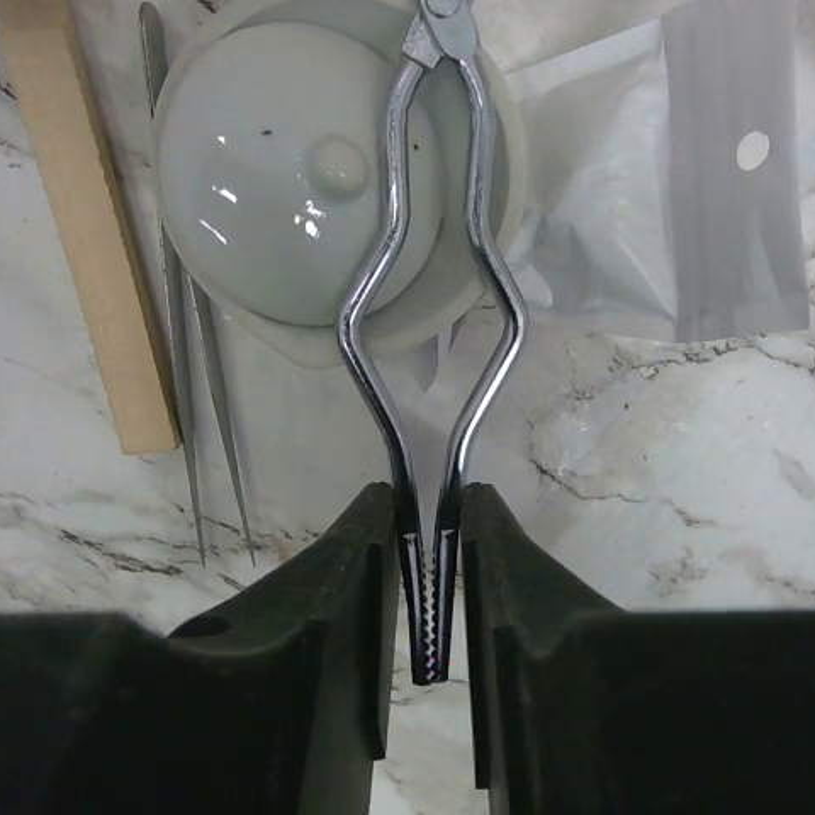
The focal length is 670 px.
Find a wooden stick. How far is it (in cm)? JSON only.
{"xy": [38, 34], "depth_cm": 12.0}
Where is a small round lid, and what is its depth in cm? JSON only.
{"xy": [269, 160], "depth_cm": 10.9}
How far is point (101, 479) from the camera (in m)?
0.161
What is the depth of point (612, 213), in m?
0.127
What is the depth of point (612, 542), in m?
0.178
